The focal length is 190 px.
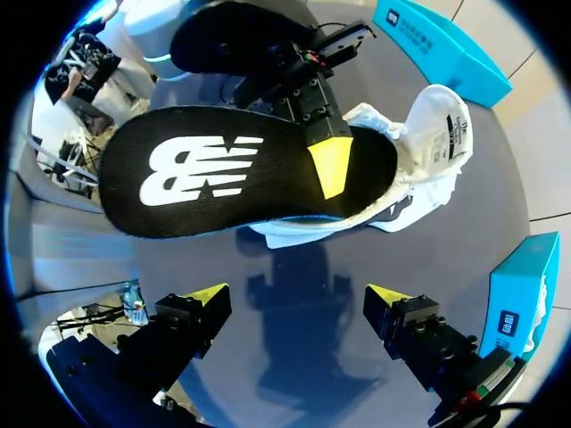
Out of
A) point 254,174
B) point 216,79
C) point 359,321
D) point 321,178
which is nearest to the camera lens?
point 254,174

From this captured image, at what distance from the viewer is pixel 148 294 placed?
222 millimetres

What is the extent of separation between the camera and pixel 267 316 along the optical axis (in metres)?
0.218

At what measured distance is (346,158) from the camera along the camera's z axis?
0.109 metres

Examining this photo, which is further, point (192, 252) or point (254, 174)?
point (192, 252)

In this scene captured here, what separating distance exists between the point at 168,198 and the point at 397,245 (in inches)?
9.88

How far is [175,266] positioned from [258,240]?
0.138 metres

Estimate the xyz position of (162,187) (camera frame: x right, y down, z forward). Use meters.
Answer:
(-0.053, -0.012, 0.059)

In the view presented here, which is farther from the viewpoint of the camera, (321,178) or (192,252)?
(192,252)

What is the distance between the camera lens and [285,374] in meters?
0.206

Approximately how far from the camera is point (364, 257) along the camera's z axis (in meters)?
0.225

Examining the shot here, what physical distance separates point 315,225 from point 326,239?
0.093 metres

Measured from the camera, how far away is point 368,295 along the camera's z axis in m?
0.104

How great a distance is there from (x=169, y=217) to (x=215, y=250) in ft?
0.600

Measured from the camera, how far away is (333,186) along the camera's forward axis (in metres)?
0.114

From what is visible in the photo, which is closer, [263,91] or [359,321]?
[263,91]

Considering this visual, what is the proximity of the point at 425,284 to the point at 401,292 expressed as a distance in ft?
0.140

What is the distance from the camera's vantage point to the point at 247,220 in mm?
83

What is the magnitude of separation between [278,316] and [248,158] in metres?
0.206

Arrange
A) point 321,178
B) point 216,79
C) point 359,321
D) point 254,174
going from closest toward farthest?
point 254,174 < point 321,178 < point 359,321 < point 216,79

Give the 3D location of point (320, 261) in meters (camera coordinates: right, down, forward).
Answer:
(0.028, 0.052, 0.226)

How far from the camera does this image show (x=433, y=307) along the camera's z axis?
2.38 inches

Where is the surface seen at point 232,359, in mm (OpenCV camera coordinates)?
(-98, 210, 210)
